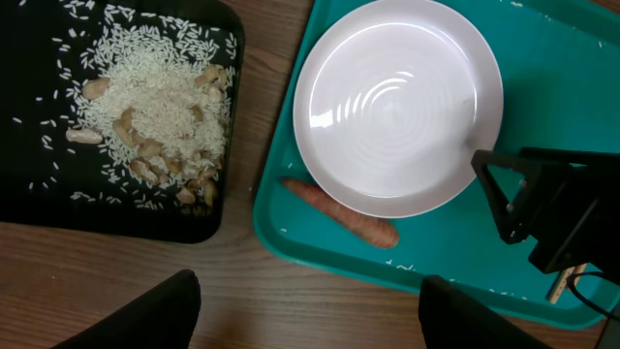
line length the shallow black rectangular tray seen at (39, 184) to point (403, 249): 34.1 cm
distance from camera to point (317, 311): 32.9 cm
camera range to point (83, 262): 29.2 cm
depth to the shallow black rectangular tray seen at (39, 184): 27.0 cm
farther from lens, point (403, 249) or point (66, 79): Point (403, 249)
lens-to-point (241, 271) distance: 31.0 cm
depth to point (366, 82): 27.7 cm
